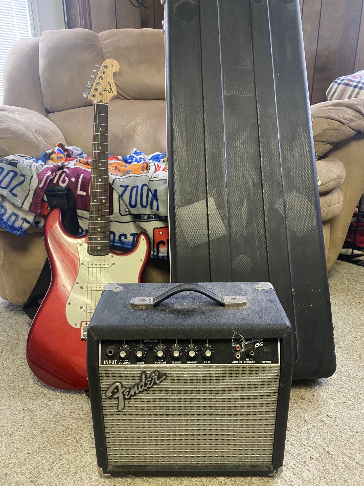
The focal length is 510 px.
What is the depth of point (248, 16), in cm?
148.4
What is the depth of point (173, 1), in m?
1.474
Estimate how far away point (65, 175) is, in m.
1.531
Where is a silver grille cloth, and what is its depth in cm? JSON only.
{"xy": [192, 415], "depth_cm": 102.5}
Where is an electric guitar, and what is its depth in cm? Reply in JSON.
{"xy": [82, 263], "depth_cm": 141.2}
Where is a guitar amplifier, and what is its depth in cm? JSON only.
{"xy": [190, 380], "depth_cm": 100.8}
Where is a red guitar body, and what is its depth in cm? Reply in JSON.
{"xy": [51, 315], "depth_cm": 136.0}
